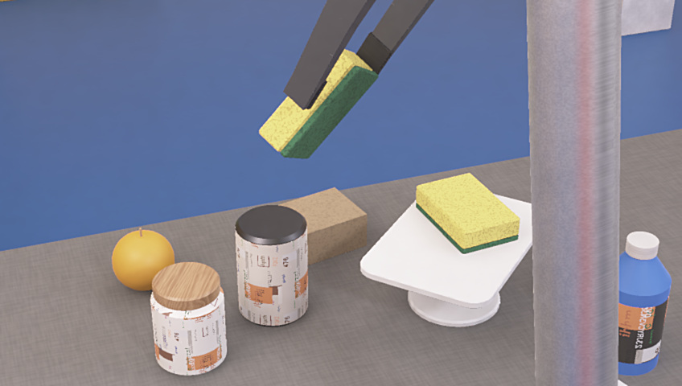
For the log: distance between the sponge near <324, 114> and the surface at <89, 200> (metres)? Answer in a sentence.
The distance is about 1.83 m.
I'd like to know which is nearer the camera: the bottle near <641, 304> or the sponge near <324, 114>. Tell me briefly.
The sponge, by the look of it.
Let me know the depth of the box near <330, 224>. Answer in metres. Answer in a sentence.
That's 1.36 m.
Would you say the surface at <6, 218> is behind the surface at <462, 268>, depth-wise, from the camera's view?
yep
I'm trying to figure out if the surface at <634, 228> or the jar near <188, 318> is closer to the camera. Which? Answer in a sentence.
It looks like the jar near <188, 318> is nearer.
What's the camera depth reading for the surface at <89, 200> (metres)? Tell me briefly.
About 2.70 m from the camera.
Tell me: the surface at <440, 310> or the surface at <490, 182>, which is nearer the camera? Answer in a sentence.
The surface at <440, 310> is in front.
Compute the norm of the vector from the box near <330, 224> to the bottle near <641, 304>. Answer in metres. Answer in a sentence.
They're about 0.37 m apart.
